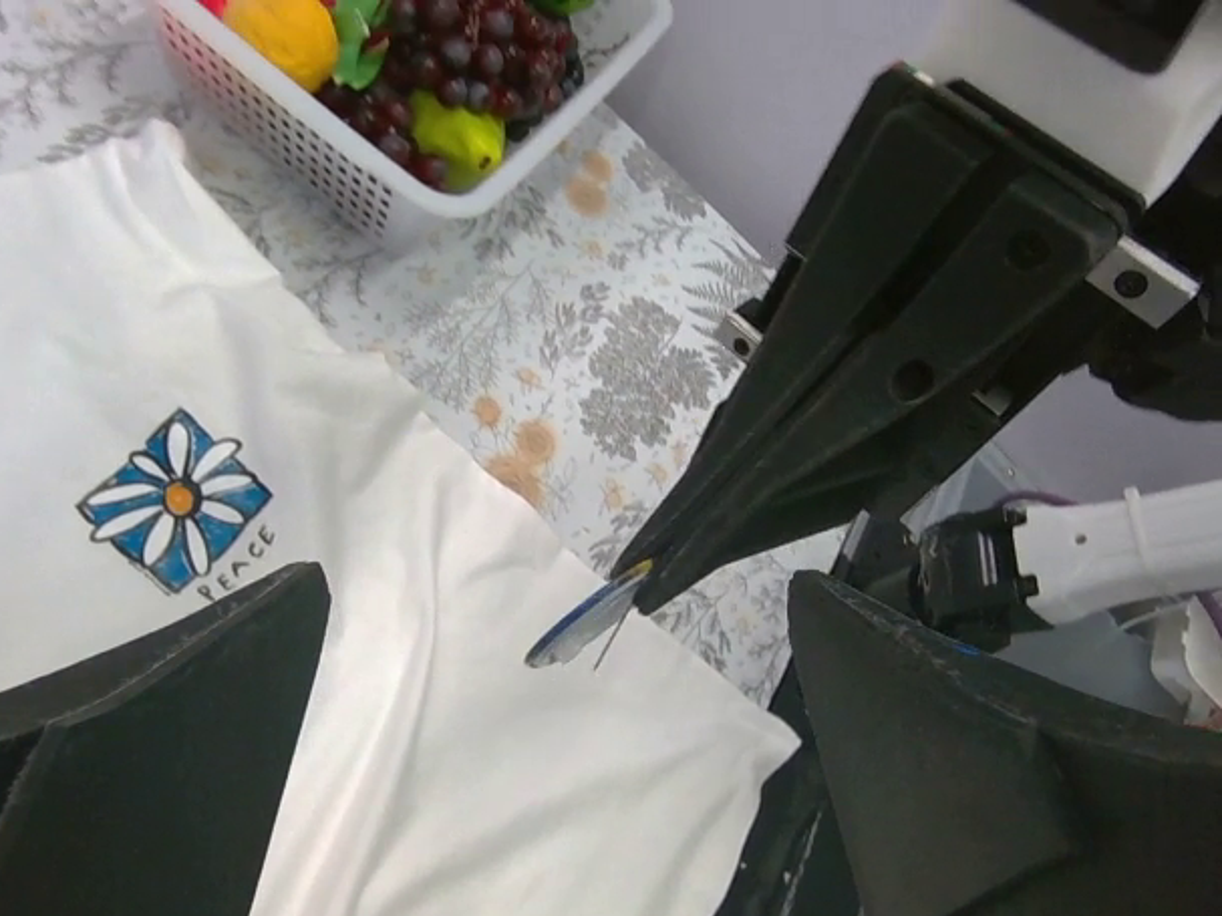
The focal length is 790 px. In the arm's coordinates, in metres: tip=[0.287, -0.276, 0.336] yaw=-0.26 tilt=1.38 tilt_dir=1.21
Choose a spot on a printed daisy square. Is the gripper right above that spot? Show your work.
Printed daisy square: pixel (182, 498)
Where the gripper would land: (286, 775)
Error right in the image ≈ -0.076 m
Error up in the image ≈ 0.135 m
Image right, in the arm's axes = (cos(yaw), sin(yaw)) = (cos(-0.26), sin(-0.26)) = (0.966, -0.257)
Image up, in the arm's axes = (-sin(yaw), cos(yaw)) = (0.257, 0.966)
Move = error right × image right + error up × image up = -0.076 × (0.966, -0.257) + 0.135 × (0.257, 0.966) = (-0.039, 0.150) m
Target = tip + move = (0.287, -0.276) + (-0.039, 0.150) = (0.248, -0.126) m
Distance to move = √((-0.039)² + 0.150²) = 0.155 m
Lined up (within 0.02 m)? 0.155 ≥ 0.02, so no
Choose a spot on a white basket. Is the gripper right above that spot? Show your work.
White basket: pixel (252, 95)
Where the gripper would land: (286, 775)
Error right in the image ≈ -0.091 m
Error up in the image ≈ 0.364 m
Image right, in the arm's axes = (cos(yaw), sin(yaw)) = (cos(-0.26), sin(-0.26)) = (0.966, -0.257)
Image up, in the arm's axes = (-sin(yaw), cos(yaw)) = (0.257, 0.966)
Move = error right × image right + error up × image up = -0.091 × (0.966, -0.257) + 0.364 × (0.257, 0.966) = (0.006, 0.375) m
Target = tip + move = (0.287, -0.276) + (0.006, 0.375) = (0.293, 0.099) m
Distance to move = √(0.006² + 0.375²) = 0.375 m
Lined up (within 0.02 m)? 0.375 ≥ 0.02, so no
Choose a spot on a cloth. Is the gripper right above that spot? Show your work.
Cloth: pixel (160, 437)
Where the gripper would land: (286, 775)
Error right in the image ≈ -0.095 m
Error up in the image ≈ 0.165 m
Image right, in the arm's axes = (cos(yaw), sin(yaw)) = (cos(-0.26), sin(-0.26)) = (0.966, -0.257)
Image up, in the arm's axes = (-sin(yaw), cos(yaw)) = (0.257, 0.966)
Move = error right × image right + error up × image up = -0.095 × (0.966, -0.257) + 0.165 × (0.257, 0.966) = (-0.049, 0.184) m
Target = tip + move = (0.287, -0.276) + (-0.049, 0.184) = (0.238, -0.092) m
Distance to move = √((-0.049)² + 0.184²) = 0.190 m
Lined up (within 0.02 m)? 0.190 ≥ 0.02, so no
